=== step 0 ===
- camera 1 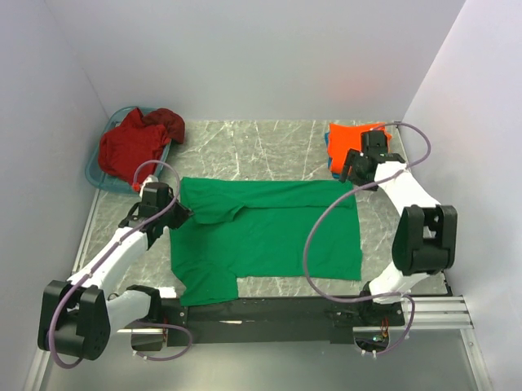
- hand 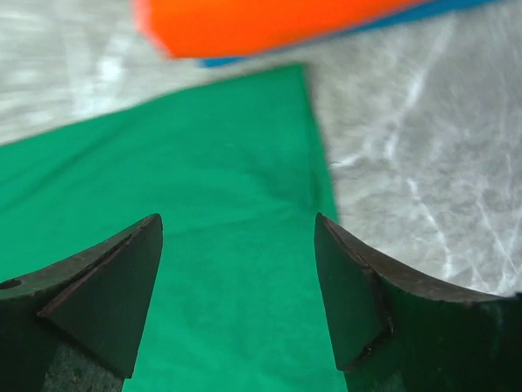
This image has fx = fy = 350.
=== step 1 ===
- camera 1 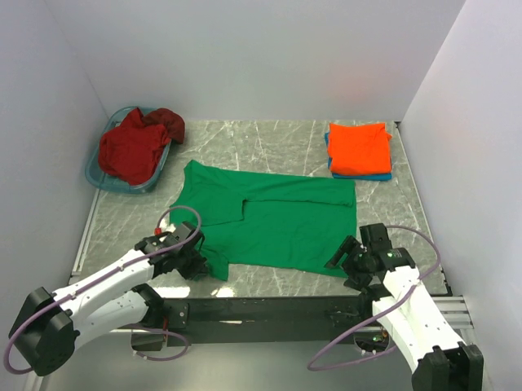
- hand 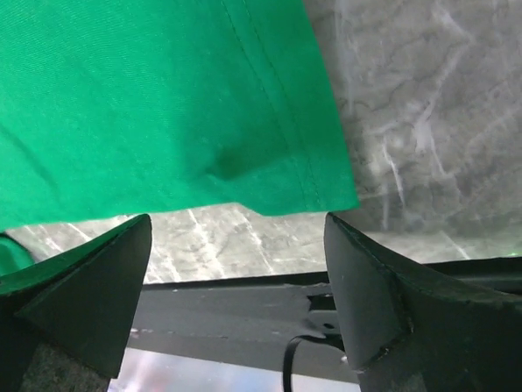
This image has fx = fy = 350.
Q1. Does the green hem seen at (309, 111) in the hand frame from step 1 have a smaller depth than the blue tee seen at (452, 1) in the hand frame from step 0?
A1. Yes.

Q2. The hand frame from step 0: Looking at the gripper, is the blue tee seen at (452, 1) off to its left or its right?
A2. Right.

